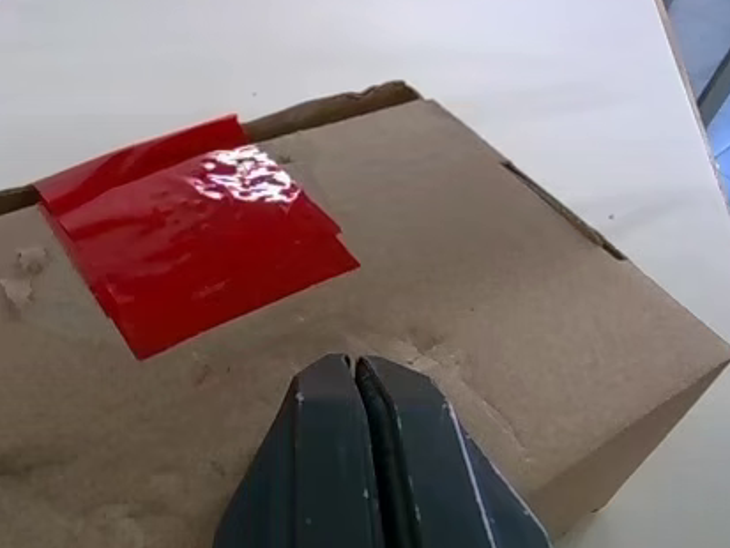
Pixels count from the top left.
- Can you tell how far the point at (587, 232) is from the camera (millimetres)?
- 130 millimetres
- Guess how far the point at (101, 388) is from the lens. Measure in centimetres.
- 9.5 centimetres
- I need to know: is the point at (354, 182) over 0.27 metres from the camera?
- No
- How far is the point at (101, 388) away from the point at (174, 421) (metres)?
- 0.012 metres
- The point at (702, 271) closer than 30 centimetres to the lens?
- Yes
